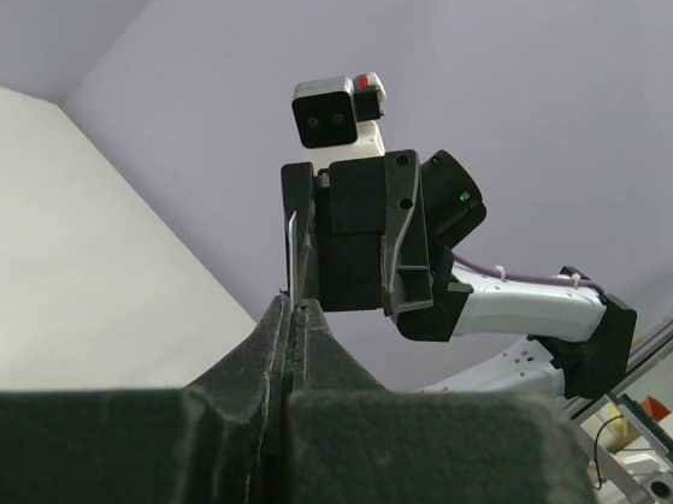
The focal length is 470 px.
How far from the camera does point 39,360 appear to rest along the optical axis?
1.330 ft

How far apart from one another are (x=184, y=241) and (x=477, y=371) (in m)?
0.58

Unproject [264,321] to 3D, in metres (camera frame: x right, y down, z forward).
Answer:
(-0.018, 0.018, 0.119)

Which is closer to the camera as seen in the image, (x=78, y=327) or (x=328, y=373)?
(x=328, y=373)

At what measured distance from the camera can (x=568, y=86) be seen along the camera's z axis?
0.76 meters

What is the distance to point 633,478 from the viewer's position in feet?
2.51

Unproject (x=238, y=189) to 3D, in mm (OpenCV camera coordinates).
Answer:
(-179, -114, 856)

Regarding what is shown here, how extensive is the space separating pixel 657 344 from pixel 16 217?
3.047 ft

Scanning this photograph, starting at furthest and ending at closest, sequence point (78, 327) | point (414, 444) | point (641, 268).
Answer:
point (641, 268)
point (78, 327)
point (414, 444)

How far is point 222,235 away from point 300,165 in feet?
1.92

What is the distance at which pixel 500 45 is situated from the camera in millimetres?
773

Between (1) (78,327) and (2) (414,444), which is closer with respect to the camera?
(2) (414,444)

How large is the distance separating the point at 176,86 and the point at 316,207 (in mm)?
668

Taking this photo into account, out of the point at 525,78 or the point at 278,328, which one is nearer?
the point at 278,328

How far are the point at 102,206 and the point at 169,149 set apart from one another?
204mm

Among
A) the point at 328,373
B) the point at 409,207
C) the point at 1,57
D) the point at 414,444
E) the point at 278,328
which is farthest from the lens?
the point at 1,57

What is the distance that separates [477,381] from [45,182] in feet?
2.03

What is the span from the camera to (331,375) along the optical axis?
0.278 feet

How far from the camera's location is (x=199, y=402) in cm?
3.9

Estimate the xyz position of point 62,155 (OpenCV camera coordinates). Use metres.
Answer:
(-0.434, -0.152, 0.725)

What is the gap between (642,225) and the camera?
2.513 feet

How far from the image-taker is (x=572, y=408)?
2.458ft

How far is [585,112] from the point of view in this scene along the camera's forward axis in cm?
76.4
